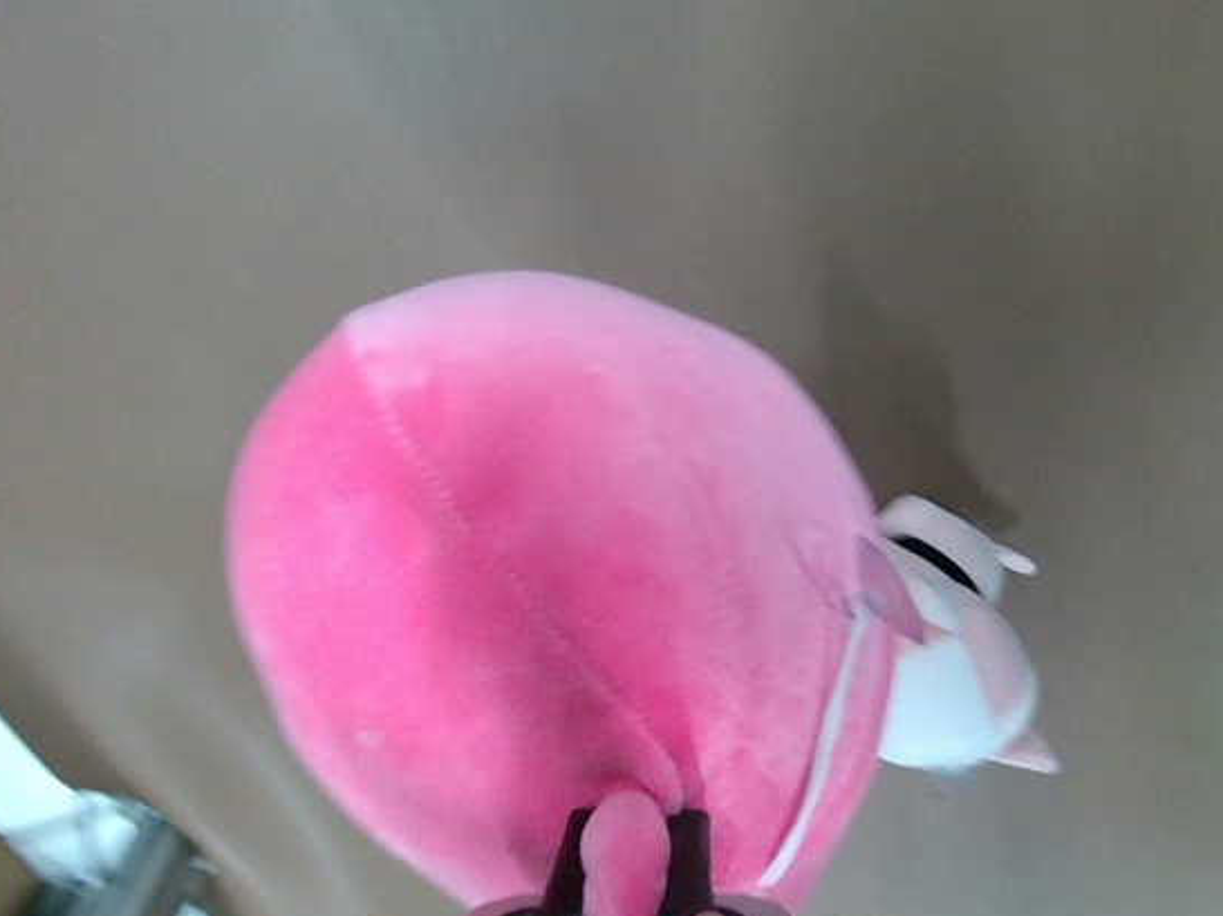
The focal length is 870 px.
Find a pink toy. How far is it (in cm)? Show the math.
Location: (563, 561)
Edge pixels: (343, 326), (828, 854)
Size in the image = √((828 - 343)² + (854 - 326)²) = 717 px
Physical size ≈ 14.9 cm
Depth = focal length × physical size / size in the image = 870 × 14.9 / 717 = 18.1 cm
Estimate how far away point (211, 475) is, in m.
0.501
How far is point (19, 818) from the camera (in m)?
0.583
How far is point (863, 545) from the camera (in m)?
0.180
